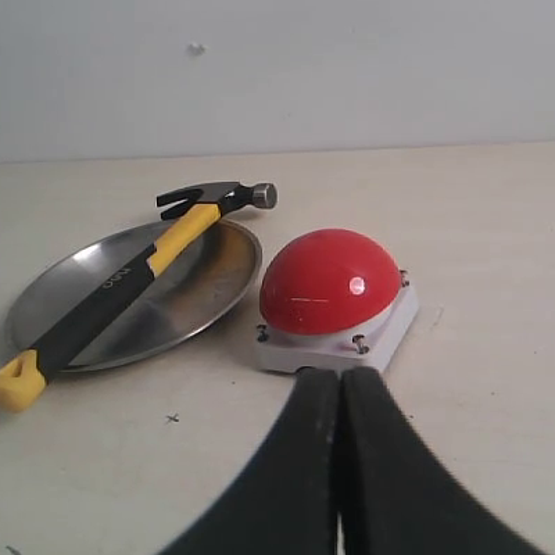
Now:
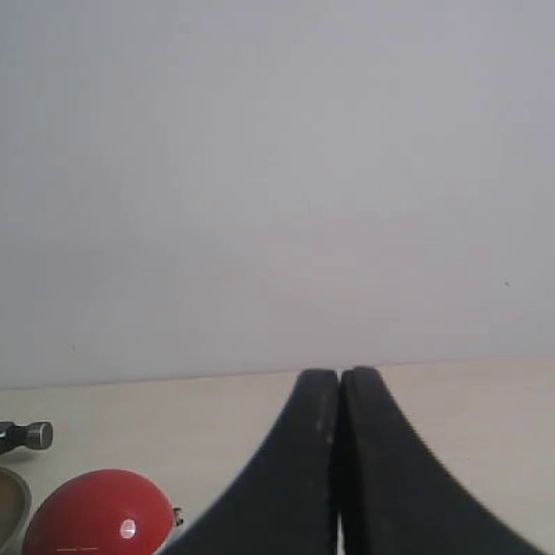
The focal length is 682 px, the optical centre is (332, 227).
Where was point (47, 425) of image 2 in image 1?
[271, 186]
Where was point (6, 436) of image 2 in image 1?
[234, 195]
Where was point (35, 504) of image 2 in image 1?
[267, 257]
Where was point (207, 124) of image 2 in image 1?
out of view
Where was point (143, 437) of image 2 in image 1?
[360, 203]
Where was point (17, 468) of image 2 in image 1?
[247, 224]
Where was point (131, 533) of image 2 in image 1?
[360, 290]
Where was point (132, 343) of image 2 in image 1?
[344, 110]
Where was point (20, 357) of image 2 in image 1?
[239, 123]
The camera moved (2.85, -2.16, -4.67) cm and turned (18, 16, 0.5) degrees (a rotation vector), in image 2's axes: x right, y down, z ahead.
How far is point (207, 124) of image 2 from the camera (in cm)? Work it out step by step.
In image 1: out of view, so can't triangulate
Depth by eye: about 65.7 cm
